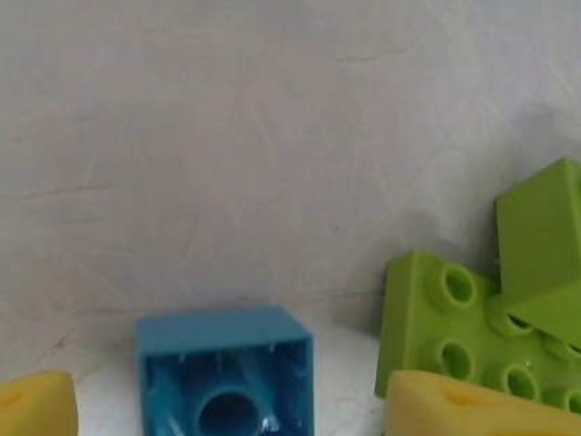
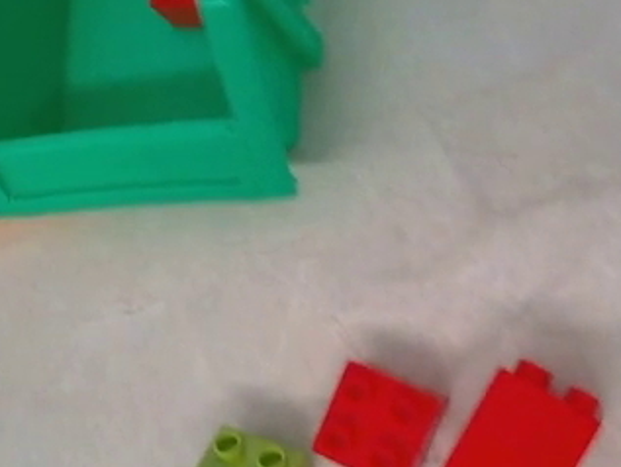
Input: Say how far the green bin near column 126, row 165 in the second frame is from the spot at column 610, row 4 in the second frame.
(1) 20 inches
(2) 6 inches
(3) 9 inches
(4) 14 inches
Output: (2)
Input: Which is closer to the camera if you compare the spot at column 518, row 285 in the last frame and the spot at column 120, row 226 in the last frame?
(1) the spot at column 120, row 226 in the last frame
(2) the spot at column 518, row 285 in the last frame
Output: (2)
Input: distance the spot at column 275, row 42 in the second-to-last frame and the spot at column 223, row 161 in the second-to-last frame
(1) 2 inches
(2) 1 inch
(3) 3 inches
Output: (2)
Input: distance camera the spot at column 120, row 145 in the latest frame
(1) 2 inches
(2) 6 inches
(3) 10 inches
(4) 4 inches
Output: (3)
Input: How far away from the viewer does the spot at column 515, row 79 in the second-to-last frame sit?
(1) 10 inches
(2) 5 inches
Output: (2)
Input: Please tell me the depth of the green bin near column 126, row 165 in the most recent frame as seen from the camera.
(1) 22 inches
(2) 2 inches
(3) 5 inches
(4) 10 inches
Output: (4)
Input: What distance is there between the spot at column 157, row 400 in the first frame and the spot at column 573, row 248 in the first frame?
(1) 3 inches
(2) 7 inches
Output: (1)
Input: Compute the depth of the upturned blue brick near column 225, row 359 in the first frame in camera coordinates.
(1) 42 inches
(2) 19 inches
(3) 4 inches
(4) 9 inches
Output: (3)
